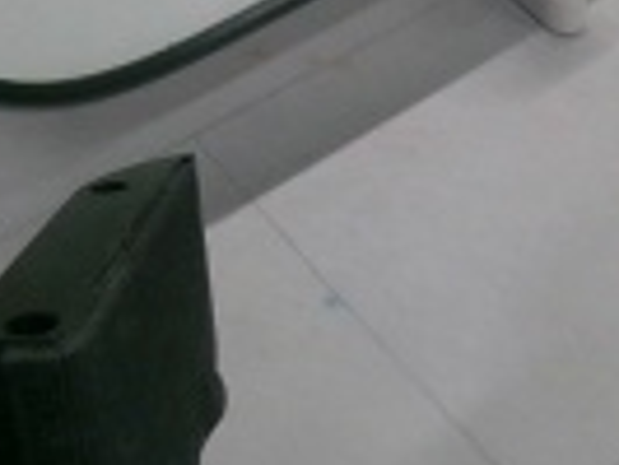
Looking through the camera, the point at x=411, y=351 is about 16 centimetres away.
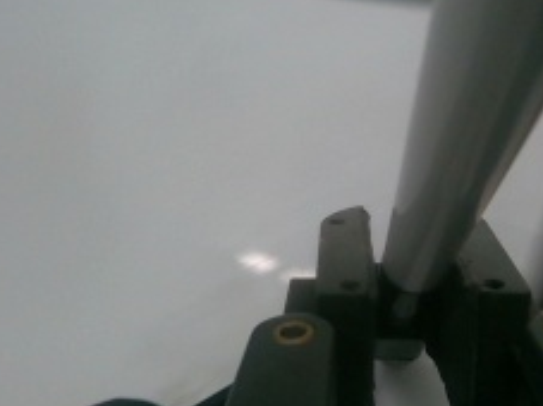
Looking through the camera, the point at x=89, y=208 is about 17 centimetres away.
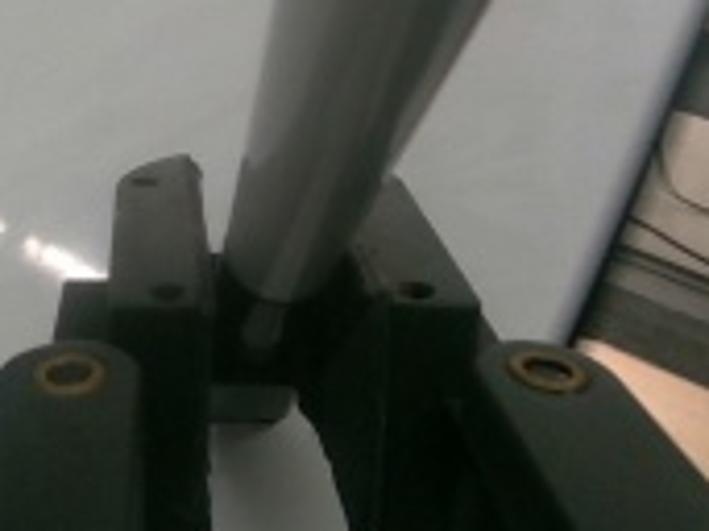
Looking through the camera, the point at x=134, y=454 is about 6 centimetres away.
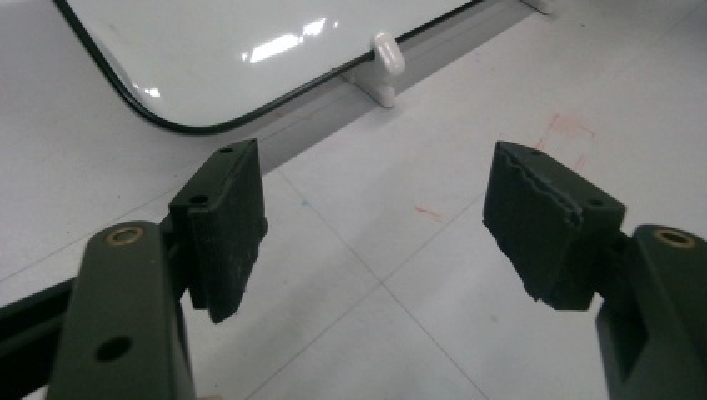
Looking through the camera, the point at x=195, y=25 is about 14 centimetres away.
